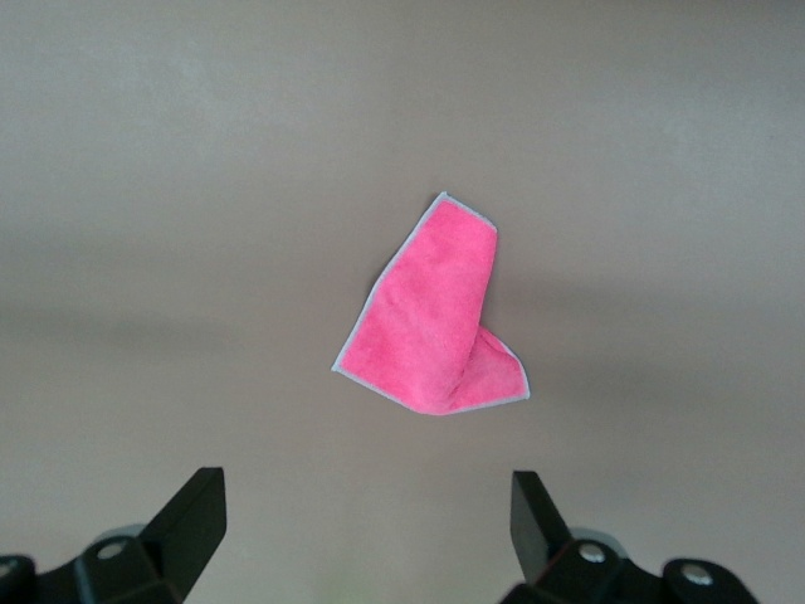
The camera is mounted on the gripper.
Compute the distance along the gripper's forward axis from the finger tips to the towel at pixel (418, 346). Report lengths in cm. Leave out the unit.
35.3
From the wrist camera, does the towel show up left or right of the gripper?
right
